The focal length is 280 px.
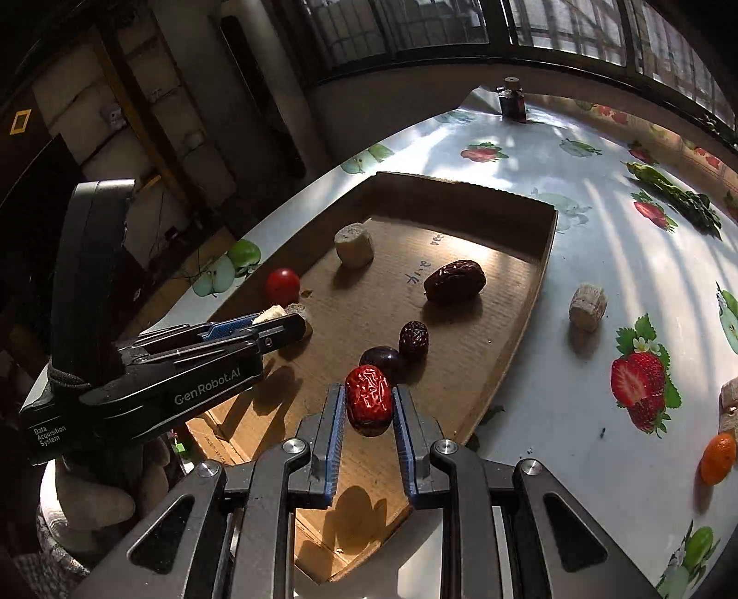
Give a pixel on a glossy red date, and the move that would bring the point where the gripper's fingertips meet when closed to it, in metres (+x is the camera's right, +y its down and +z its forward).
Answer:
(368, 400), offset (0.000, -0.003, -0.015)

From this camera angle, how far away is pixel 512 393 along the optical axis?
0.503ft

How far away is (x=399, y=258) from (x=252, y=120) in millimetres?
1878

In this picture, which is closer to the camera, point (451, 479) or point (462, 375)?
point (451, 479)

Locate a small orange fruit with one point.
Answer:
(717, 459)

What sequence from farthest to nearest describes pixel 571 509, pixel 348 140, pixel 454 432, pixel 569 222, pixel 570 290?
pixel 348 140 > pixel 569 222 > pixel 570 290 > pixel 454 432 > pixel 571 509

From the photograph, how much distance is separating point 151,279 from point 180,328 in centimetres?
173.9

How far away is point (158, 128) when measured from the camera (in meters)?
1.103

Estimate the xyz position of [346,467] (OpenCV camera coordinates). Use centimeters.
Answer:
(-1.1, 8.9, 15.2)

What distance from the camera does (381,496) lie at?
0.137 m

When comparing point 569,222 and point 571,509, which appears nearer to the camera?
point 571,509

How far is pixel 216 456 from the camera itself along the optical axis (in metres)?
0.143

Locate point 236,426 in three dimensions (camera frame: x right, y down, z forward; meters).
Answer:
(-0.098, 0.082, 0.189)

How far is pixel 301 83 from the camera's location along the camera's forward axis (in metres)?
1.374

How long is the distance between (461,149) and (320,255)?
29.5 cm

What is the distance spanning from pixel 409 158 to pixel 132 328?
1.728 meters

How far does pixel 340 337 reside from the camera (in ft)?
0.691

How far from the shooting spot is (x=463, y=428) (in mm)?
145

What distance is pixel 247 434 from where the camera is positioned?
182 mm
